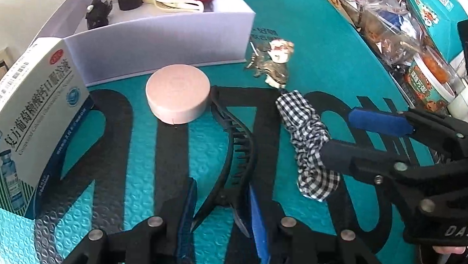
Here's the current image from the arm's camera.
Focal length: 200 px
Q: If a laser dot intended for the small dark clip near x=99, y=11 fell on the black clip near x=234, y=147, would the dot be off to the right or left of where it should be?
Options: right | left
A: right
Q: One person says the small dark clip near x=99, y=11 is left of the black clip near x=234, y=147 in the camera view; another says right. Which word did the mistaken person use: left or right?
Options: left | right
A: right
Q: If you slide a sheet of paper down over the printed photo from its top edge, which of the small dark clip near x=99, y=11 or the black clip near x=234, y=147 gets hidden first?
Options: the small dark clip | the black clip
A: the small dark clip
